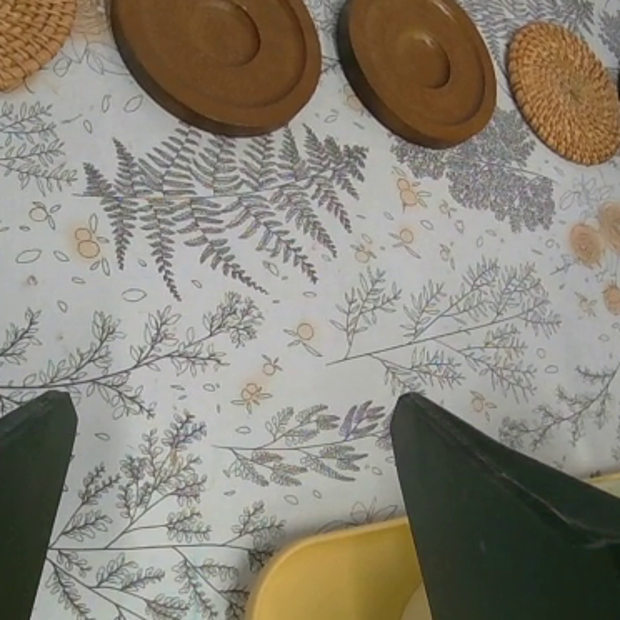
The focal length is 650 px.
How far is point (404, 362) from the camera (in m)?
0.327
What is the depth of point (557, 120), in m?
0.423
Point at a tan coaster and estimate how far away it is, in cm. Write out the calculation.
Position in the image: (564, 87)
Edges: (525, 27), (604, 159)
Apparent size = √((604 − 525)² + (159 − 27)²) = 154 px
Physical size ≈ 10.4 cm
Depth = focal length × physical size / apparent size = 650 × 10.4 / 154 = 43.9 cm
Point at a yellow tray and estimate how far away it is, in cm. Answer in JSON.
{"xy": [330, 595], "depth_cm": 27.3}
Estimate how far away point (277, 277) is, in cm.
30.7
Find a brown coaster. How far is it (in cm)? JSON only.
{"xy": [215, 34], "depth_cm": 32.0}
